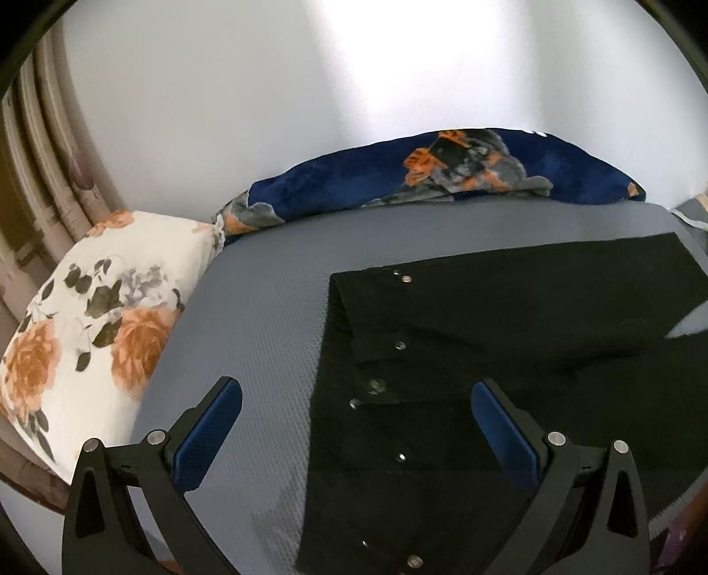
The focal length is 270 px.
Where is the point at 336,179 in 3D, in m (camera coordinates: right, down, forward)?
(-0.029, -0.214, 0.455)

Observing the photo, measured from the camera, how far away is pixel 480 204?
1.423 feet

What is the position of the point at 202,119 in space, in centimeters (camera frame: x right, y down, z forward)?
(-33.7, -40.2, 44.0)

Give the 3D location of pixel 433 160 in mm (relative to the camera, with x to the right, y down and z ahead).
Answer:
(140, -239, 412)

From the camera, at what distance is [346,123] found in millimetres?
458

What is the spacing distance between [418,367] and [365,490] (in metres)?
0.124

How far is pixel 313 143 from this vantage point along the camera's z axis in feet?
1.621

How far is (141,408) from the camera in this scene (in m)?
0.298

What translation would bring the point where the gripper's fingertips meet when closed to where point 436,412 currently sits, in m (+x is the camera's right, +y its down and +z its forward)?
(0.073, 0.063, 0.080)

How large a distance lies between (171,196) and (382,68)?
61.7cm

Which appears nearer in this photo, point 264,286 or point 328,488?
point 328,488

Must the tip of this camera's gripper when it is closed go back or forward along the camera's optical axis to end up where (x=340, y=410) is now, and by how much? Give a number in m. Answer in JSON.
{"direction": "forward", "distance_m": 0.108}

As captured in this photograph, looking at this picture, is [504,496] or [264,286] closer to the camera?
[504,496]

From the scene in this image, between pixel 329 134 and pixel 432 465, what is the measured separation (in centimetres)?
56.3

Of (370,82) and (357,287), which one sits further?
(370,82)

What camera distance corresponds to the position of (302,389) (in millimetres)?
278

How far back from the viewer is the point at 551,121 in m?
0.362

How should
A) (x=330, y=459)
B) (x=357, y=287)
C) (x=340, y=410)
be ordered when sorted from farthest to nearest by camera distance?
(x=357, y=287) → (x=340, y=410) → (x=330, y=459)

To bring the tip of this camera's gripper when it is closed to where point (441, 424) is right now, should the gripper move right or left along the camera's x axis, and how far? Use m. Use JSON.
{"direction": "right", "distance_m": 0.075}

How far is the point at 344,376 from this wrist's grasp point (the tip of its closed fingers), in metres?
0.139

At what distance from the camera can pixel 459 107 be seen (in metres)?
0.400

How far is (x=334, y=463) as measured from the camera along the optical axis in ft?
0.666

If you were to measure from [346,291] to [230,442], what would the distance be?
0.228m

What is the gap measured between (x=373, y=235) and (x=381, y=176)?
11.3 centimetres

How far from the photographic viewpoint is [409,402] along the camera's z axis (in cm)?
22.5

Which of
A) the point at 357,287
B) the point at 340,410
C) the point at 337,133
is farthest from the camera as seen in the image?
the point at 337,133

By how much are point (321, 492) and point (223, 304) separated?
1.067 ft
